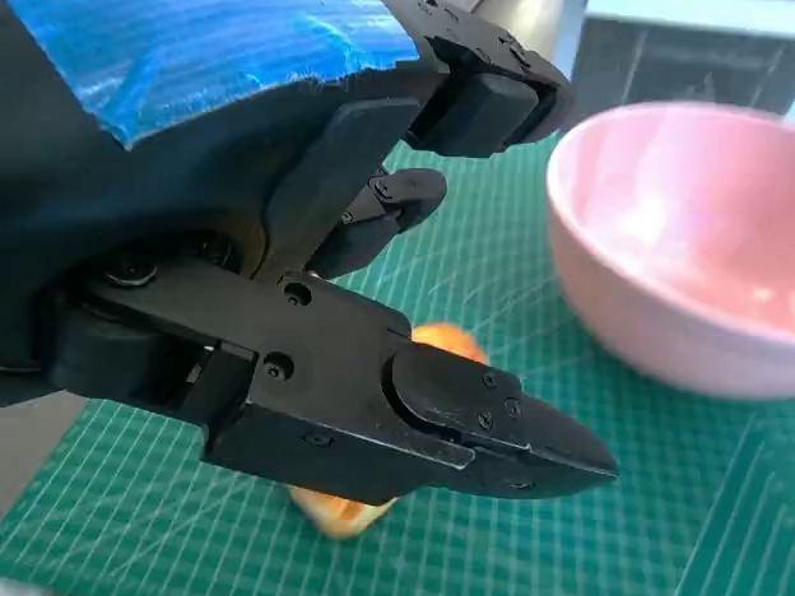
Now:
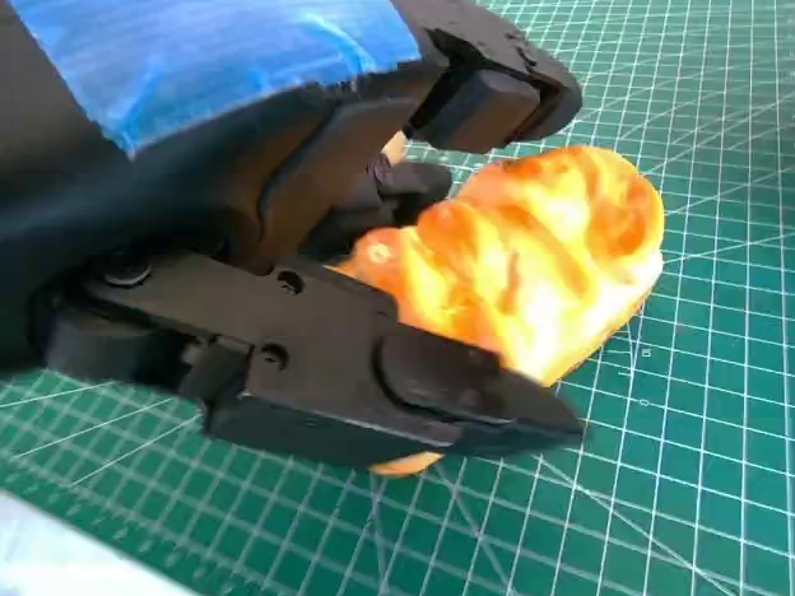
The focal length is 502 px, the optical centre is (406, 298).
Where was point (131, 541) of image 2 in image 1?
out of view
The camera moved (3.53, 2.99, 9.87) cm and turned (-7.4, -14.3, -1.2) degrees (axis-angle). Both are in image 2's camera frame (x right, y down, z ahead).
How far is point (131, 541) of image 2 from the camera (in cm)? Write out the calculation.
In image 1: out of view, so can't triangulate
Depth by eye: about 14.5 cm
